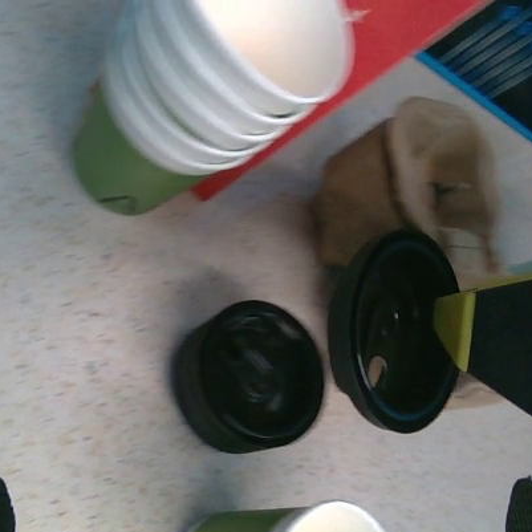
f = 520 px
> If only the right half of the picture were blacked out, would the black lid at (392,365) be mostly blacked out too?
Yes
> If this photo were rotated 180 degrees, would the black lid end up left of centre?
Yes
